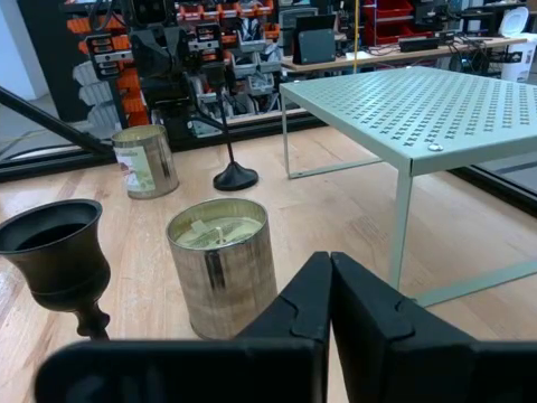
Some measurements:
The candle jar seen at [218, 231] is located 7.6 inches from the end effector's fingertips.
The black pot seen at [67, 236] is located 3.1 inches from the end effector's fingertips.
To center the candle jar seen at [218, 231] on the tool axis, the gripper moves 2.7 inches to the left and 2.6 inches down.
